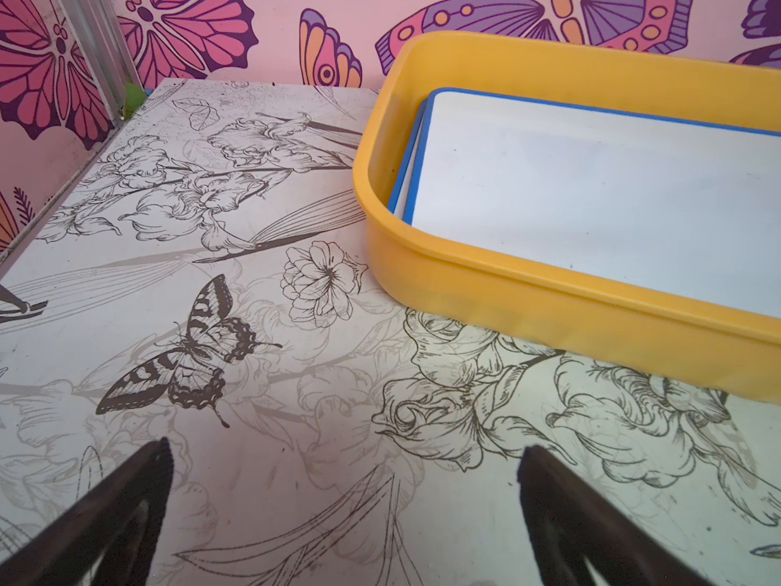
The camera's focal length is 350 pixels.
To be level with the whiteboard at (622, 199), the gripper must still advance 6 inches.
Measured sideways from the fingers, the position of the storage box at (569, 293) is 4 inches to the right.
For alignment with the whiteboard at (622, 199), the direction of travel is right.
